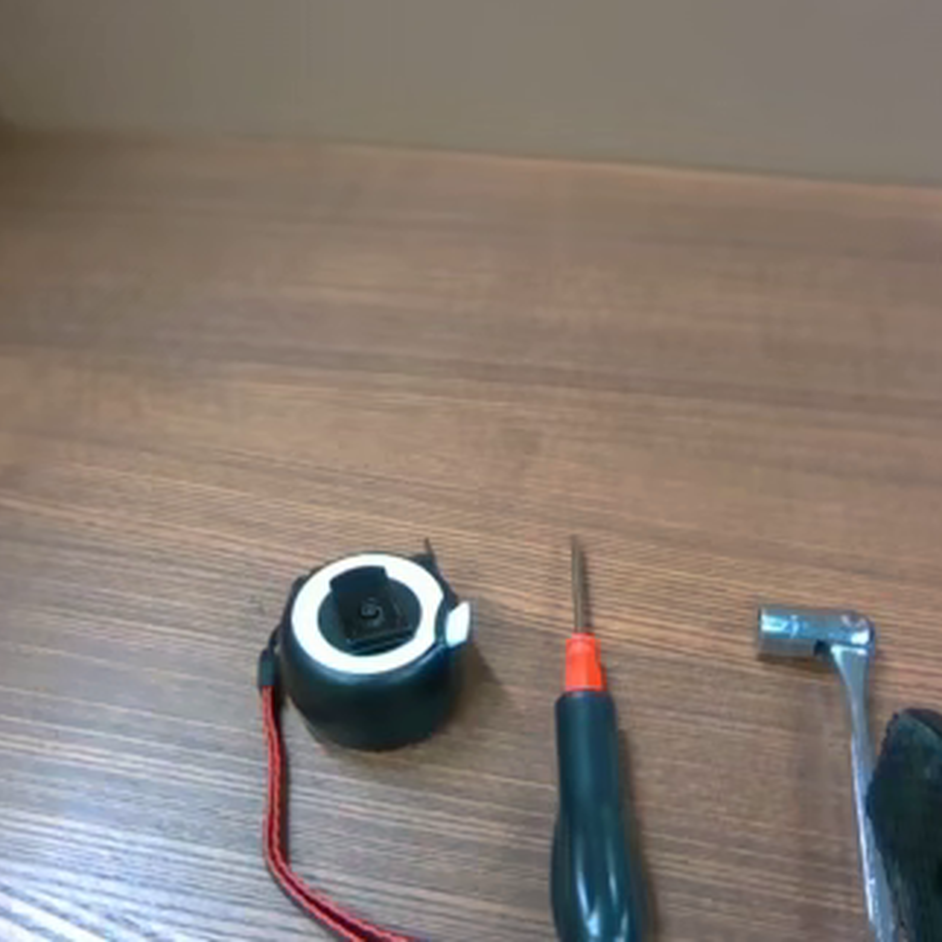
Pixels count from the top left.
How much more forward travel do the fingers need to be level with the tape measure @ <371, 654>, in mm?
137 millimetres
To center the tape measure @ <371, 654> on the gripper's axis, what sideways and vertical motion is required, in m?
Left 0.02 metres, then down 0.10 metres
